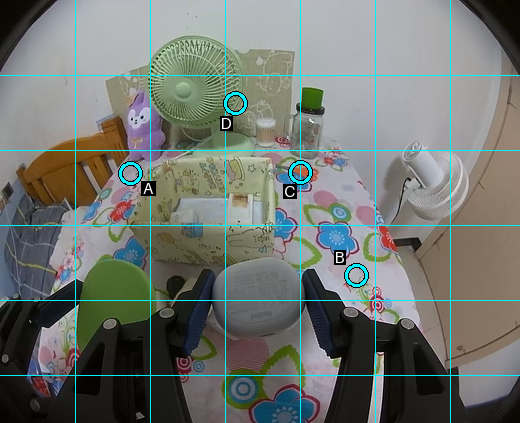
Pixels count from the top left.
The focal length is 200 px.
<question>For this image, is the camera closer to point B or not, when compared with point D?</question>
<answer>Yes</answer>
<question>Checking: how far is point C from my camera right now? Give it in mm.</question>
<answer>464</answer>
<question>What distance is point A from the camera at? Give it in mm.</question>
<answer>487</answer>
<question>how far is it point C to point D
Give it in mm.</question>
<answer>220</answer>
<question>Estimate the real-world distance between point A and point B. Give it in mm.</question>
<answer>614</answer>
